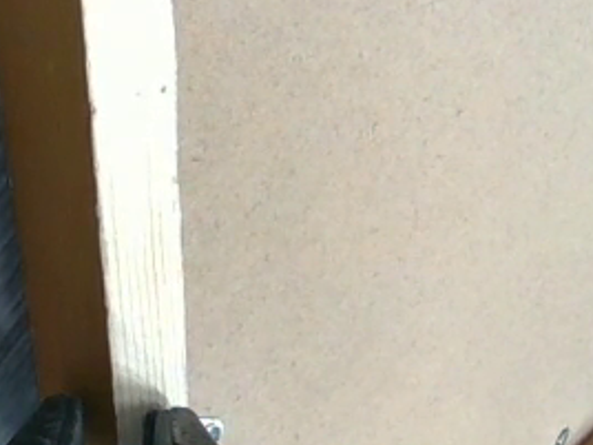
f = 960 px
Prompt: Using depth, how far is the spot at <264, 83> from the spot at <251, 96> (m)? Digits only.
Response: 0.004

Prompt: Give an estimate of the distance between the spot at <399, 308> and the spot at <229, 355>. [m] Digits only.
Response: 0.056

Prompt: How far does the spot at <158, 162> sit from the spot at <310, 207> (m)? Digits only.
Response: 0.058

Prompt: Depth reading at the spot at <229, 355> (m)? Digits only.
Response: 0.174

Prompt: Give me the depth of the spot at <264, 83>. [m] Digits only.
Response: 0.157

